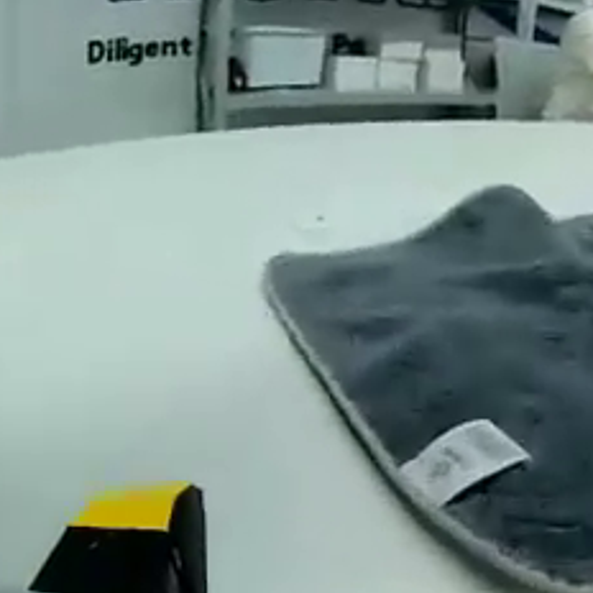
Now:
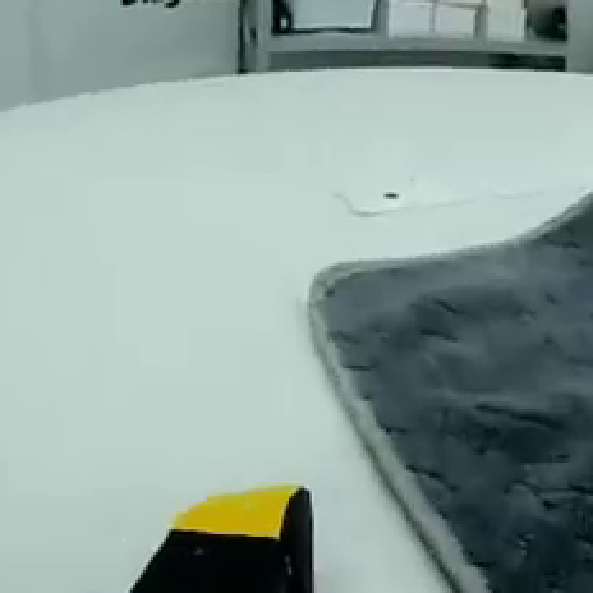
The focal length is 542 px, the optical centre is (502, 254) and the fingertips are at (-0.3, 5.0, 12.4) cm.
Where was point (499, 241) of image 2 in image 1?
[388, 241]
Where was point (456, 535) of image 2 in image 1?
[344, 387]
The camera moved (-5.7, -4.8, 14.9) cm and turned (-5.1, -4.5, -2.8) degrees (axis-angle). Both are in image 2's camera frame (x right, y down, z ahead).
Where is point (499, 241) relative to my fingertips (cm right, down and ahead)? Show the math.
Match in image 1: (388, 241)
Lens distortion: small
Corrected for the turn = (388, 241) rotated by (5.1, 4.5, 2.8) degrees = (433, 188)
Disparity in x = 433 − 499 = -66 px
Pixels from centre = 433 − 502 = -69 px
Depth = (focal length × move right − pixels from centre × move ahead) ÷ disparity = (542 × (-5.7) − (-69) × 14.9) ÷ (-66) = (-3089.4 − (-1028.1)) ÷ (-66) = -2061.3 ÷ (-66) = 31.2 cm
Right of the camera = (x − centre x) × depth ÷ focal length = (499 − 502) × 31.2 ÷ 542 = -0.2 cm
Down from the camera = (y − centre y) × depth ÷ focal length = (241 − 254) × 31.2 ÷ 542 = -0.7 cm
From the fingertips = (right, down, depth) − fingertips = (-0.2, -0.7, 31.2) − (-0.3, 5.0, 12.4) = (0.1, -5.7, 18.8) cm
Between the fingers? no
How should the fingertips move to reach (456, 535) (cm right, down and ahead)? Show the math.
Match in image 1: (344, 387)
Lens distortion: too large to triangulate
Depth ≈ 13.8 cm
Right of the camera ≈ -1.3 cm
Down from the camera ≈ 7.9 cm
From the fingertips = (right, down, depth) − fingertips = (-1.3, 7.9, 13.8) − (-0.3, 5.0, 12.4) = (-1.0, 2.9, 1.4) cm
Between the fingers? no
